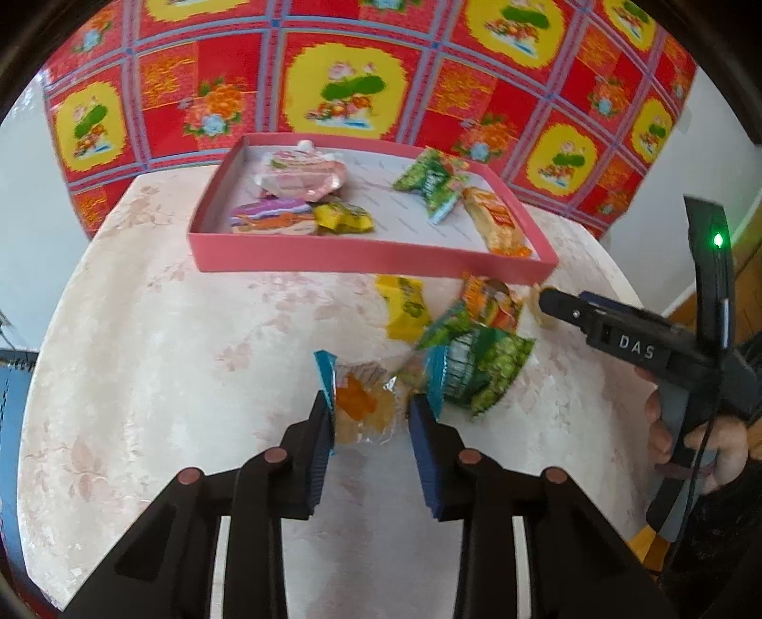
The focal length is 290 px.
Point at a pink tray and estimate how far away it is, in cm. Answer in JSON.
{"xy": [218, 250], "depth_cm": 15.1}
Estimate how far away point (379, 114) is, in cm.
23.6
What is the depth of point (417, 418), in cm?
10.1
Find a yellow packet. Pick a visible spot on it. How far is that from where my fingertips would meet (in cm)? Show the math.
Where the fingertips would meet: at (368, 400), depth ≈ 13.1 cm
Yellow packet: at (408, 312), depth ≈ 15.6 cm
Forward = object depth - fingertip depth = 15.6 - 13.1 = 2.5 cm
Right of the fingertips ≈ 2.2 cm
Down from the fingertips ≈ -4.1 cm
Distance = sqrt(forward^2 + right^2 + down^2) = sqrt(2.5^2 + 2.2^2 + (-4.1)^2) = 5.3 cm
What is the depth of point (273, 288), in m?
0.169
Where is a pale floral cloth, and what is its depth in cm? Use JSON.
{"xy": [167, 366], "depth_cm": 12.7}
